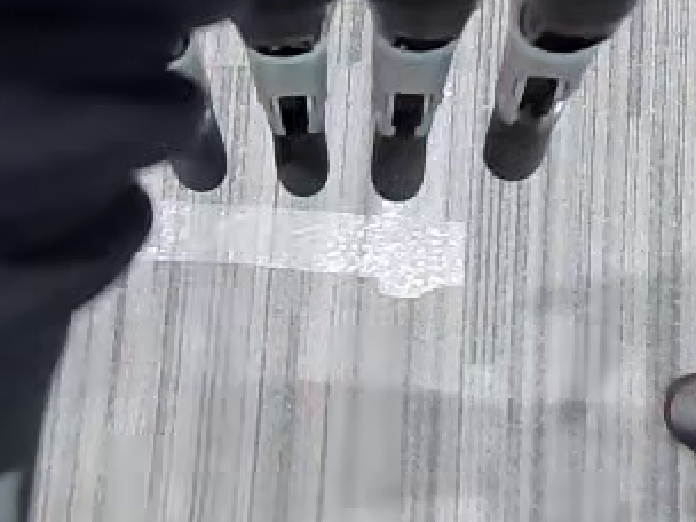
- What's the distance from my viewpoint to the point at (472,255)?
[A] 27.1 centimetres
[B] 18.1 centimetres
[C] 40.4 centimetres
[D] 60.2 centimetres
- [D]
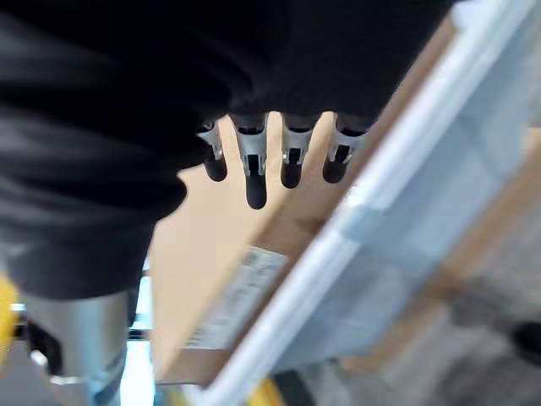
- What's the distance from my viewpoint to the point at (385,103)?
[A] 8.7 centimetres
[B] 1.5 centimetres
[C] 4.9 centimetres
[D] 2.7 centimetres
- [A]
